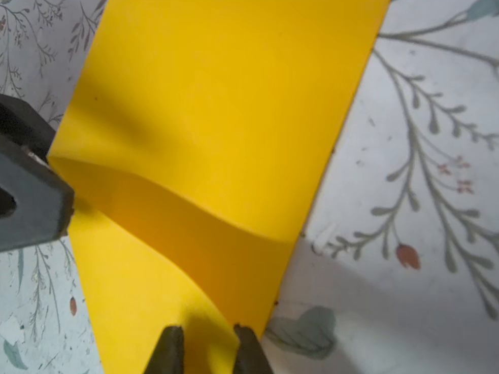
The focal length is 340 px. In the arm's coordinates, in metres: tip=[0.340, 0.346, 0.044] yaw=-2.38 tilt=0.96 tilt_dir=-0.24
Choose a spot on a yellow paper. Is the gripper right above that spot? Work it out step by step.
Yellow paper: at (199, 129)
Spot straight below the gripper: (216, 343)
Error right in the picture ~ -0.006 m
Error up in the picture ~ 0.062 m
Picture right, in the arm's axes = (cos(yaw), sin(yaw)) = (cos(-2.38), sin(-2.38)) = (-0.724, -0.690)
Picture up, in the arm's axes = (-sin(yaw), cos(yaw)) = (0.690, -0.724)
Move = error right * picture right + error up * picture up = -0.006 * (-0.724, -0.690) + 0.062 * (0.690, -0.724) = (0.047, -0.041) m
New position = tip + move = (0.340, 0.346) + (0.047, -0.041) = (0.387, 0.305) m
Length of the move = sqrt(0.047**2 + (-0.041)**2) = 0.062 m
Lined up (within 0.02 m)? 0.062 >= 0.02, so no
